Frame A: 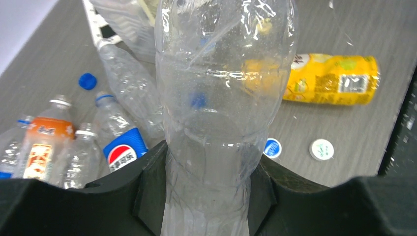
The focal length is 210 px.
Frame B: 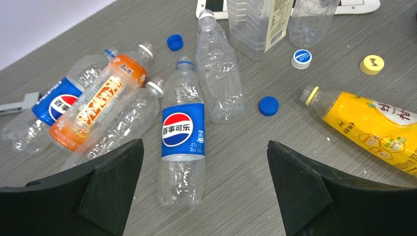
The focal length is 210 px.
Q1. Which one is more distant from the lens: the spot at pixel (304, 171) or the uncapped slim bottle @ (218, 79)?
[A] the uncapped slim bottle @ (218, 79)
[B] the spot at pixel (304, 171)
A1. [A]

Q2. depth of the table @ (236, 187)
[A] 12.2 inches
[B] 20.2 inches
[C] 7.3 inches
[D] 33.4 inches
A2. [A]

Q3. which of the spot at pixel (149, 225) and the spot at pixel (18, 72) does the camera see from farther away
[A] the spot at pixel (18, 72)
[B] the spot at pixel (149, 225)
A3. [A]

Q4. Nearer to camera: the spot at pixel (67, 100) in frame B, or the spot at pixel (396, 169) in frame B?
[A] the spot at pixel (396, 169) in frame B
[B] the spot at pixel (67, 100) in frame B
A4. [A]

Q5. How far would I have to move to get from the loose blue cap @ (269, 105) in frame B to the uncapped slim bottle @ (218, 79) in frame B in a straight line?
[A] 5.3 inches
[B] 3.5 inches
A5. [B]

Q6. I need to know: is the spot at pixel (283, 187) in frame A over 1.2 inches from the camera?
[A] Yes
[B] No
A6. [A]

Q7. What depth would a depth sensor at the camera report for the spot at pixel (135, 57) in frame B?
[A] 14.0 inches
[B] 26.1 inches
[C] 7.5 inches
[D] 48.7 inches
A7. [A]

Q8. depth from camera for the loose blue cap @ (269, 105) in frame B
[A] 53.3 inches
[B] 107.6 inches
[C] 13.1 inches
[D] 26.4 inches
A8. [C]

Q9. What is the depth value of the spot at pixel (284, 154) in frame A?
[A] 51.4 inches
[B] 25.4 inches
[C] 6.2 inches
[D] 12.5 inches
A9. [D]

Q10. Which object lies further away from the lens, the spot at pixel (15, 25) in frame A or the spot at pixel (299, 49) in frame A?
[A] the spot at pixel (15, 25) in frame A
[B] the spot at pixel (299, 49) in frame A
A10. [A]

